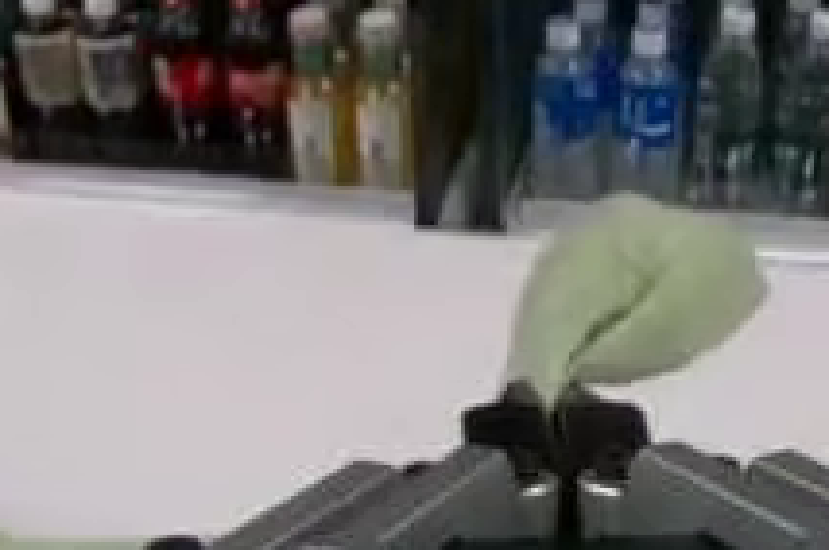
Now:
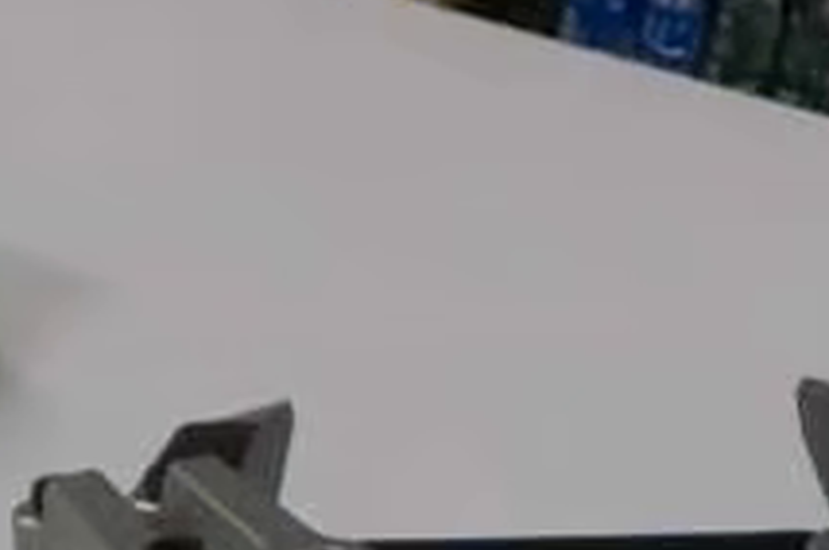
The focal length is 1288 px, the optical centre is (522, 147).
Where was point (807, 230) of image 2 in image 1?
[795, 435]
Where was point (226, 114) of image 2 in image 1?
[67, 434]
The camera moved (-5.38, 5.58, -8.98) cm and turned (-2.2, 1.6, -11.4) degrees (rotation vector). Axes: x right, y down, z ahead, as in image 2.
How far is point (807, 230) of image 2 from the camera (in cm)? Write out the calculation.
Match in image 1: (795, 435)
Lens distortion: small
Without the rotation = (795, 435) rotated by (2.2, -1.6, 11.4) degrees = (699, 426)
Parallax in y = 426 - 230 = 196 px
Pixels from centre = 426 - 147 = 279 px
Depth = (focal length * move down - pixels from centre * move ahead) / parallax = (1288 * 5.58 - 279 * (-8.98)) / 196 = (7187.04 - (-2505.42)) / 196 = 9692.46 / 196 = 49.5 cm
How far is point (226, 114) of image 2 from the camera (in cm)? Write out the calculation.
Match in image 1: (67, 434)
Lens distortion: small
Without the rotation = (67, 434) rotated by (2.2, -1.6, 11.4) degrees = (-14, 286)
Parallax in x = -14 - 226 = -240 px
Pixels from centre = -14 - 522 = -536 px
Depth = (focal length * move right - pixels from centre * move ahead) / parallax = (1288 * (-5.38) - (-536) * (-8.98)) / (-240) = (-6929.44 - 4813.28) / (-240) = -11742.72 / (-240) = 48.9 cm
